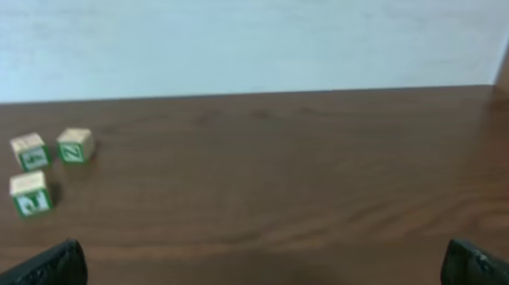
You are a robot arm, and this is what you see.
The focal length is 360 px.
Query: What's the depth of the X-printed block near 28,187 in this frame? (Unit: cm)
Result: 35.1 cm
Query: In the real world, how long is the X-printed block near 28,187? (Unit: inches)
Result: 1.7 in
